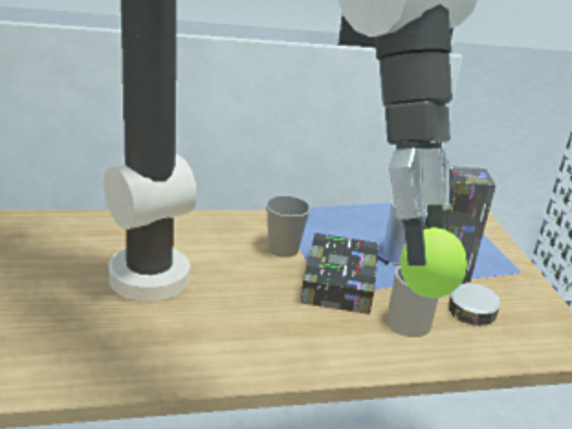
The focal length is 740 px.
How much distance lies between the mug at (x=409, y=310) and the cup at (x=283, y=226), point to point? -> Best guess: 28.4 centimetres.
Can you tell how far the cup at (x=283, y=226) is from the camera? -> About 129.4 centimetres.
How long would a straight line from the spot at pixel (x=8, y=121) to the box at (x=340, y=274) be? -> Close to 85.4 centimetres.
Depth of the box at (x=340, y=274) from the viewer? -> I'd estimate 121.6 centimetres.
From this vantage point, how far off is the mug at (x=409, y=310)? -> 113.7 centimetres.
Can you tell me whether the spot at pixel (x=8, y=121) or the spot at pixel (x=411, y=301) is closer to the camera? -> Should be the spot at pixel (x=411, y=301).
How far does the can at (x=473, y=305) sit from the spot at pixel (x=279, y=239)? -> It comes to 35.9 centimetres.
